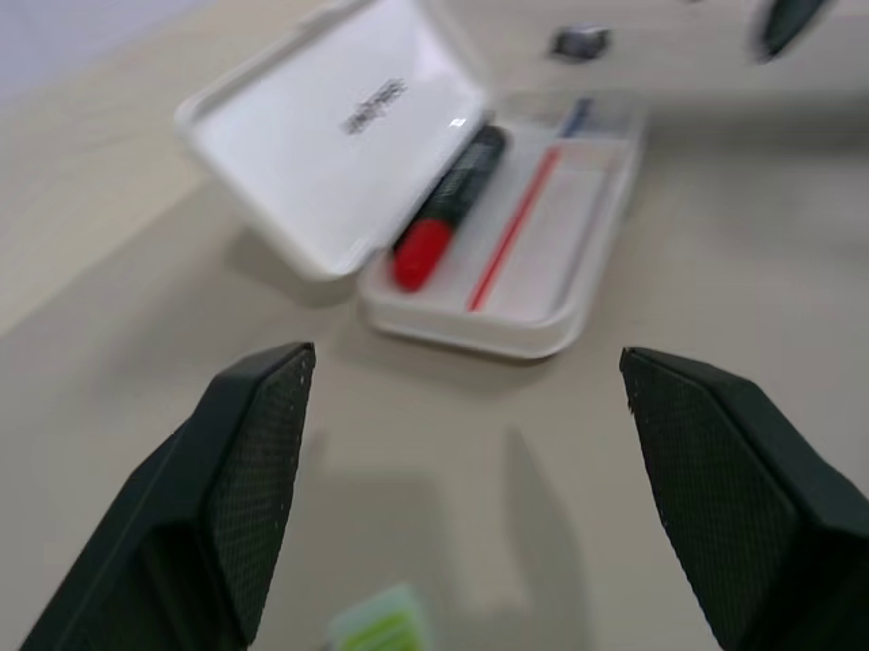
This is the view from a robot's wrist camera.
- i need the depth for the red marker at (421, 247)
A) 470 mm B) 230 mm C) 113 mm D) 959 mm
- B)
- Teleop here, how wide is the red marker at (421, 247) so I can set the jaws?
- 19 mm
